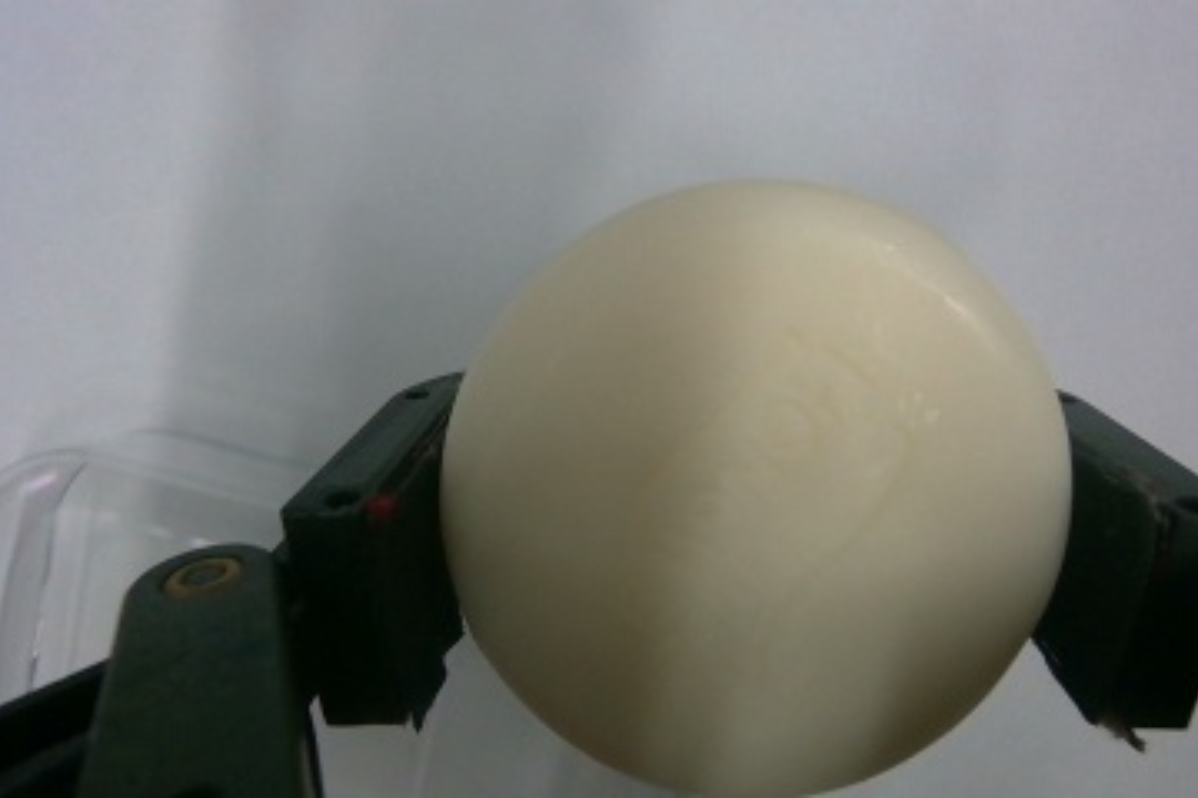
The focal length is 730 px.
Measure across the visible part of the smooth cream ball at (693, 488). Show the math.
Actual span ~ 6.4 cm
Endpoints: (444, 488), (1069, 488)
Span in the image = 1069 - 444 = 625 px
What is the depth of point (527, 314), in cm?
7.2
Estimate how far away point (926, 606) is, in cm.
6.9
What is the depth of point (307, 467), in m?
0.14
